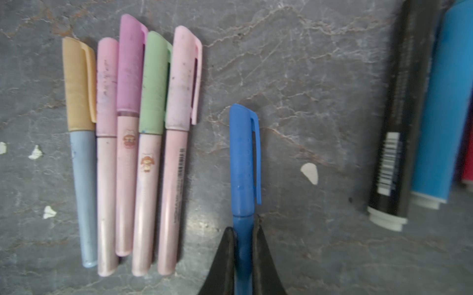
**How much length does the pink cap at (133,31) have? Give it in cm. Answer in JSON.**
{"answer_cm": 5.4}

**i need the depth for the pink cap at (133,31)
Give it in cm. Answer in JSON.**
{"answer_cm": 10.3}

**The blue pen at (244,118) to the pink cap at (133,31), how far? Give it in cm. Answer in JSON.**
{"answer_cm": 8.6}

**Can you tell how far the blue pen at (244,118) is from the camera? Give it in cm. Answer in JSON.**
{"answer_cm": 9.3}

